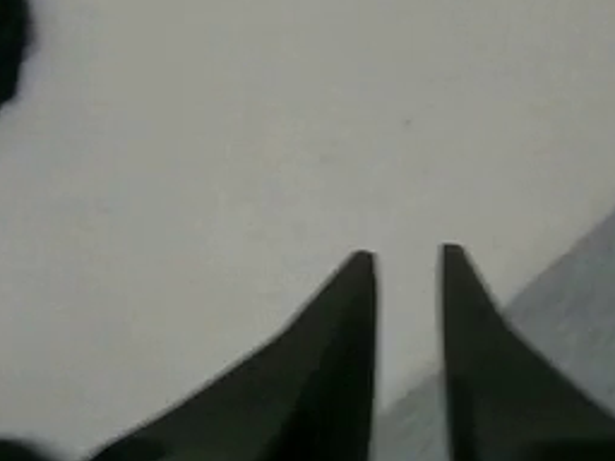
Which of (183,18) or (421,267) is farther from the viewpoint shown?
(183,18)

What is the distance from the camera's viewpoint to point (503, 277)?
356 millimetres

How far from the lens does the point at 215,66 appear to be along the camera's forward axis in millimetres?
479

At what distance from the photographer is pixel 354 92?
417 millimetres

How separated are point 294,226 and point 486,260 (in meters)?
0.100

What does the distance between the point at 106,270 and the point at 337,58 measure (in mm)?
172

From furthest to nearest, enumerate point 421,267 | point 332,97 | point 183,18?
1. point 183,18
2. point 332,97
3. point 421,267

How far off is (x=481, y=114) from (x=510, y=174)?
0.029 metres

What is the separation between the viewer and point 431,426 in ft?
1.203

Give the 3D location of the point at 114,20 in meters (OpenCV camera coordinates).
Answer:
(-0.107, -0.118, 0.538)

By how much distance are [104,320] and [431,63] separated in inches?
8.71

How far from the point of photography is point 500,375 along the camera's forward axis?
93mm

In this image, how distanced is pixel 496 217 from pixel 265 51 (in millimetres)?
156

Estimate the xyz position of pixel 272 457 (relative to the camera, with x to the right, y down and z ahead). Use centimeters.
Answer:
(-0.2, 1.7, 7.5)

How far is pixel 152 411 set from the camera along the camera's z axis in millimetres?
469

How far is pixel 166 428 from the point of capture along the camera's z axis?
8.7 centimetres

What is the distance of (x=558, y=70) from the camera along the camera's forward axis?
0.352m

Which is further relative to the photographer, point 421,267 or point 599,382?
point 421,267

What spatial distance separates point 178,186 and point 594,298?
22.9 centimetres

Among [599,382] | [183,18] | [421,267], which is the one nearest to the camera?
[599,382]

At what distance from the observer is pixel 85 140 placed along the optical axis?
53.8 cm

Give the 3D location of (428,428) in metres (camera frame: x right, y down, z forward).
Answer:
(0.047, 0.076, 0.367)

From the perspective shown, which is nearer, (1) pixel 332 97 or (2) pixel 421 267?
(2) pixel 421 267
